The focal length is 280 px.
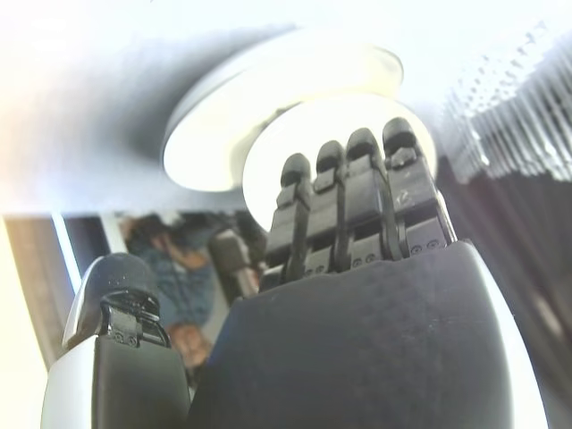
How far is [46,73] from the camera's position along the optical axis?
131 millimetres

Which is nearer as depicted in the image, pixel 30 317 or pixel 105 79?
pixel 105 79

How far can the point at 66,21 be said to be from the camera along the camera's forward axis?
112 millimetres

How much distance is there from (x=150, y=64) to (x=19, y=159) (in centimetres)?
11.7

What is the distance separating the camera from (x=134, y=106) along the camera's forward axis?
6.95 inches

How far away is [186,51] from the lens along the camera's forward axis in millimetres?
153

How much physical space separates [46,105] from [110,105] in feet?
0.103

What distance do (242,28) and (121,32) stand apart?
60 millimetres

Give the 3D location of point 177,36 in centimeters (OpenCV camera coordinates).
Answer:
(-6.6, -9.4, 14.1)

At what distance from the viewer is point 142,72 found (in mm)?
154

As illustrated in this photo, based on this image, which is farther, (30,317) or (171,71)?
(30,317)

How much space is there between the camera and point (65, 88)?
0.143 meters

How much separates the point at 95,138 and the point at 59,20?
0.309 feet

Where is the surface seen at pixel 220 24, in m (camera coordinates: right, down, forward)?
(-0.045, -0.102, 0.145)

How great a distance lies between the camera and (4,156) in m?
0.170

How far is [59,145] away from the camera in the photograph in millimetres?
181

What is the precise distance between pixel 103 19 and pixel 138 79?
4.1cm

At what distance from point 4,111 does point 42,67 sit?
0.039m

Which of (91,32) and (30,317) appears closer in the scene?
(91,32)

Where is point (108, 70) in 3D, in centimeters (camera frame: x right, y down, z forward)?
(-10.4, -7.8, 14.4)

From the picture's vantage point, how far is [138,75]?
0.155 m
